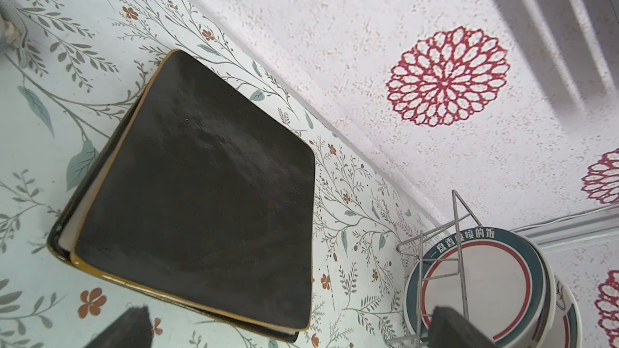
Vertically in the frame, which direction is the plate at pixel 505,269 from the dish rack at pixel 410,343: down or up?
up
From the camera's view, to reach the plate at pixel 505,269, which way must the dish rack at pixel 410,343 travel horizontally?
right
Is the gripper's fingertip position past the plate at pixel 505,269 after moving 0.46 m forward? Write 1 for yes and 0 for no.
1
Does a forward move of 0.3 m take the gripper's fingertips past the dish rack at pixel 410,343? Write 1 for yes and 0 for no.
1
